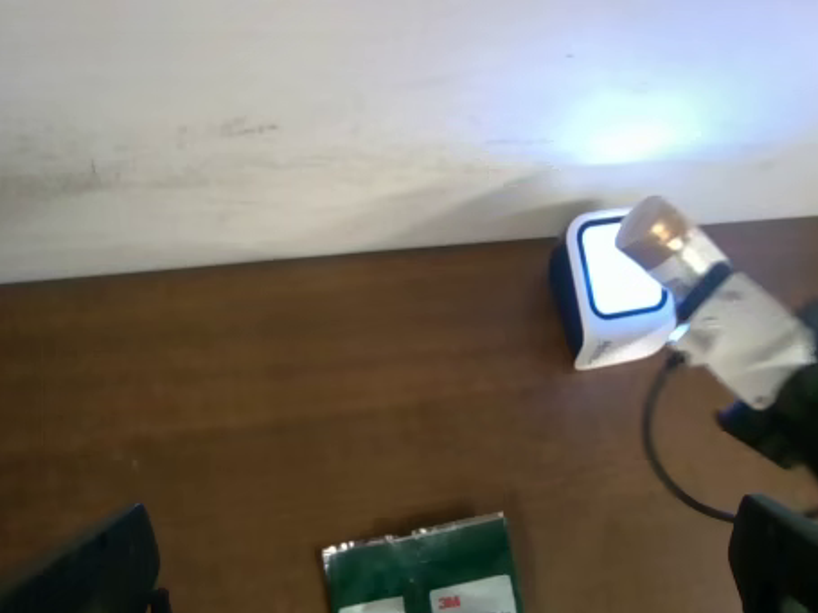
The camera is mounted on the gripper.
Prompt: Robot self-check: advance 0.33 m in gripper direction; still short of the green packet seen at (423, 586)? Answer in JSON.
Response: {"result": false}

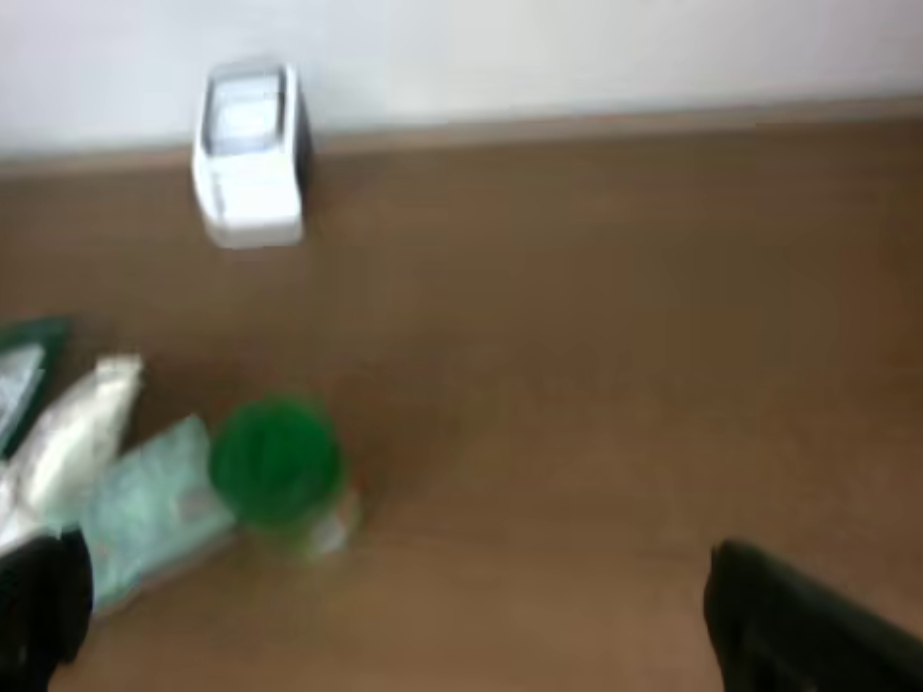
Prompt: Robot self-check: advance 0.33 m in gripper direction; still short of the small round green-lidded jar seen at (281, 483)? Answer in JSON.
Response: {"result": false}

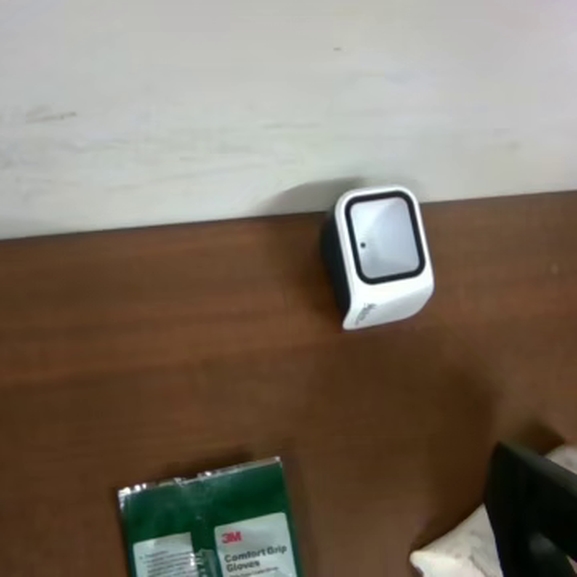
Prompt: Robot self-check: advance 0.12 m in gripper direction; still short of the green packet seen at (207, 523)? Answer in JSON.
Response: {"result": true}

